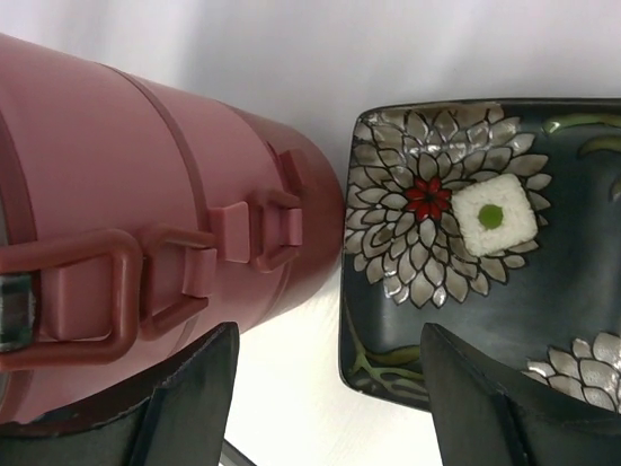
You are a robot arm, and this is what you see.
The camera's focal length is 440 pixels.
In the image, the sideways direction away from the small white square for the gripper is left.
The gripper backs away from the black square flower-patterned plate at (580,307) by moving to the left.
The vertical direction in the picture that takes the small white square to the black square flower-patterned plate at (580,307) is down.
